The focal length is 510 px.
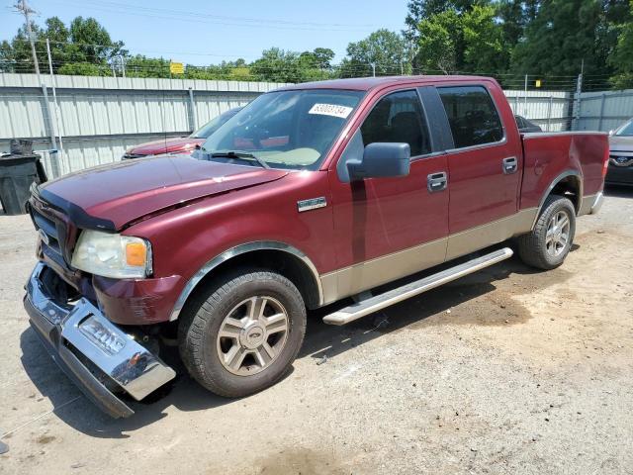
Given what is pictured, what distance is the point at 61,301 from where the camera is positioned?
3.38m

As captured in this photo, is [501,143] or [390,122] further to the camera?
[501,143]

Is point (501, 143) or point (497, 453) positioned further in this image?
point (501, 143)

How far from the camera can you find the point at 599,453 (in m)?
2.75

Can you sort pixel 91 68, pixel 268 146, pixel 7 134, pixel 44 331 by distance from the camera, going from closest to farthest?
pixel 44 331, pixel 268 146, pixel 7 134, pixel 91 68

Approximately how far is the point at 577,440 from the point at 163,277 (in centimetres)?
246

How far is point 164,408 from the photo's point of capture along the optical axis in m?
3.28

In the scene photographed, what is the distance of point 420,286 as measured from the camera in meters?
4.04

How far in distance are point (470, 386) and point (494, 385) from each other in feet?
0.52

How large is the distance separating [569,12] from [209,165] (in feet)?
137

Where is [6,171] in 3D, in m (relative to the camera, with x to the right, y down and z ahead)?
(-5.87, -1.24, 9.73)

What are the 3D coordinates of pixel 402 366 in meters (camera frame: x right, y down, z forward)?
(0.61, 0.93, 3.69)

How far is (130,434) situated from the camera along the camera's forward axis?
3.02m

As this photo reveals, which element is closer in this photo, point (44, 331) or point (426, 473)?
point (426, 473)

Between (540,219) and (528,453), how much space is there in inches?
122

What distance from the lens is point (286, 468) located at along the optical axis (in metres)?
2.70

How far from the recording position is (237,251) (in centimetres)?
306

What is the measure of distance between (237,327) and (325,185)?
1078mm

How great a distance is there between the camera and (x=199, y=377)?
10.1 feet

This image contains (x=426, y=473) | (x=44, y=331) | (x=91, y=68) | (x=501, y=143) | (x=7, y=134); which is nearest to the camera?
(x=426, y=473)

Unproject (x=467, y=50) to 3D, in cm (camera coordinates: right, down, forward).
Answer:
(1585, -1960, 5406)

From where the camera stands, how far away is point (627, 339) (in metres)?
4.04

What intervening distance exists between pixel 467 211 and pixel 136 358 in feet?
9.50
